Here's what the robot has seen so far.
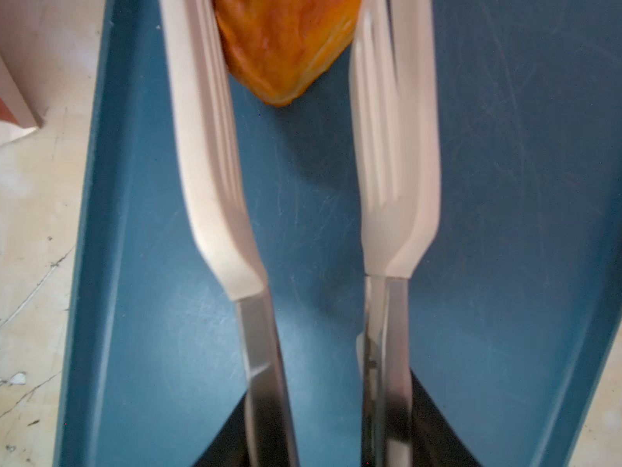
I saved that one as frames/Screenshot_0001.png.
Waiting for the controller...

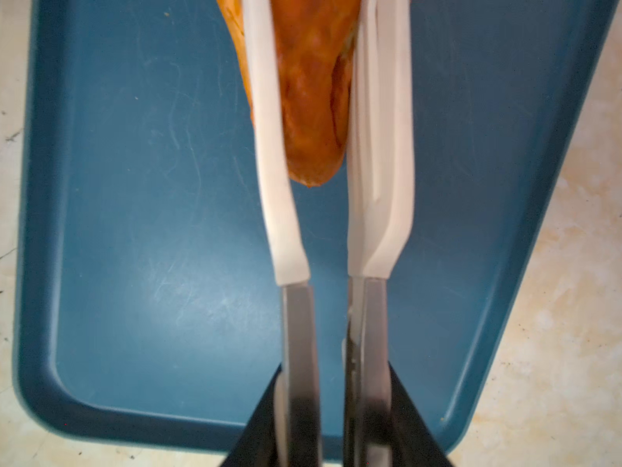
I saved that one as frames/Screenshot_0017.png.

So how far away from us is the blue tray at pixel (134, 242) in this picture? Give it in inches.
5.8
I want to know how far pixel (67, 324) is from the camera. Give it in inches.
6.1
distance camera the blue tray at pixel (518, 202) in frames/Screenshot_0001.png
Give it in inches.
5.0
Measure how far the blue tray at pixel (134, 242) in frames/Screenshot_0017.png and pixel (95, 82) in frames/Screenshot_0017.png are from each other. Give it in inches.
2.9
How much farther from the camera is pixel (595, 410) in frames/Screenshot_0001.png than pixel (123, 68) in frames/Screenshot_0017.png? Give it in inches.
1.2
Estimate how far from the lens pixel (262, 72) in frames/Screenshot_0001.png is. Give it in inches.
3.5
